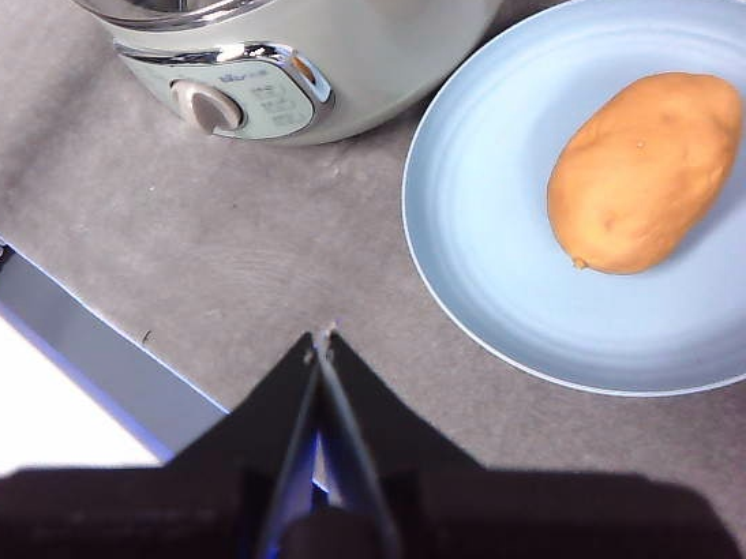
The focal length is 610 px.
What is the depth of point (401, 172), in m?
0.358
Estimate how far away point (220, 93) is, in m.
0.310
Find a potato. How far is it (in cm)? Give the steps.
Position in the image: (644, 172)
Endpoints: (591, 119), (701, 216)
Size in the image = √((701 − 591)² + (216 − 119)²) = 147 px
Real size ≈ 5.9 cm
Depth = focal length × real size / size in the image = 610 × 5.9 / 147 = 24.5 cm
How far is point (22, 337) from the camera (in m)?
0.440
